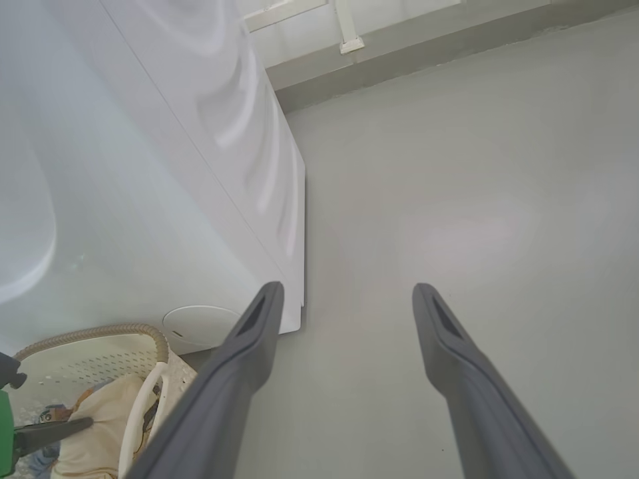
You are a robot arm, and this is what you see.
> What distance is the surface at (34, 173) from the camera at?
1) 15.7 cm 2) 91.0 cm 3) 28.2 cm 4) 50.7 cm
3) 28.2 cm
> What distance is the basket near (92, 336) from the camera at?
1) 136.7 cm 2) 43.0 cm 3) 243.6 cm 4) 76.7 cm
2) 43.0 cm
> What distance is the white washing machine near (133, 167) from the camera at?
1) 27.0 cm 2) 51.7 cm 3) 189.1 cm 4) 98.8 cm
1) 27.0 cm
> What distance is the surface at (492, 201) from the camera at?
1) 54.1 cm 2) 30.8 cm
1) 54.1 cm
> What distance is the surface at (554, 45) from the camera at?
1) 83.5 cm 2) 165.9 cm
1) 83.5 cm
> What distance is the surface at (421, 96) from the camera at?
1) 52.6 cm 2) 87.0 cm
2) 87.0 cm
